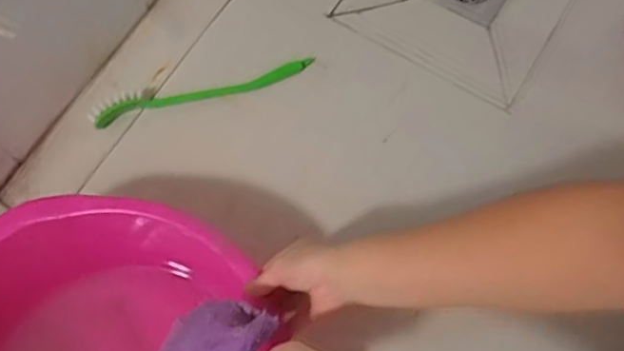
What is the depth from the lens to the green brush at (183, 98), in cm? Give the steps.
Edge pixels: (94, 117), (315, 60)
True size across the view ≈ 34.6 cm
Apparent size = √((315 − 94)² + (117 − 60)²) = 228 px
Focal length ≈ 590 px
Depth = focal length × true size / apparent size = 590 × 34.6 / 228 = 89.5 cm
